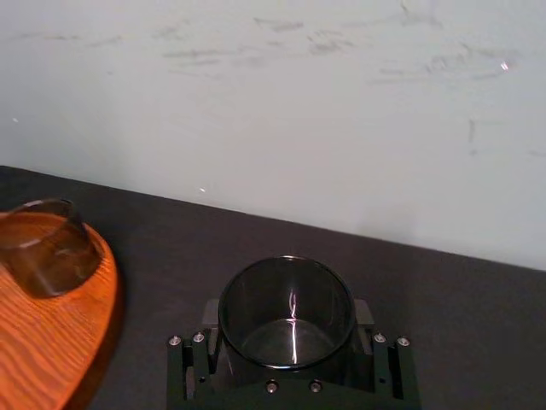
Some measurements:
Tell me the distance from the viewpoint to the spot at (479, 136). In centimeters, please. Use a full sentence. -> The spot at (479, 136) sits 25.7 cm from the camera.
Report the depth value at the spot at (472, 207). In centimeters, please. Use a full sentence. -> Looking through the camera, the spot at (472, 207) is about 29.0 cm away.
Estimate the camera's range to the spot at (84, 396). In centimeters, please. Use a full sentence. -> The spot at (84, 396) has a depth from the camera of 21.4 cm.
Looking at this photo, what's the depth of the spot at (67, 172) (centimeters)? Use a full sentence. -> Looking through the camera, the spot at (67, 172) is about 49.1 cm away.
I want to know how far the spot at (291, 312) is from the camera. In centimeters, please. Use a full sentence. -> The spot at (291, 312) has a depth from the camera of 20.2 cm.
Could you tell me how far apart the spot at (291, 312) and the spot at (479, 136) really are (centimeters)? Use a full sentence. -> Between the spot at (291, 312) and the spot at (479, 136), the distance is 19.8 cm.
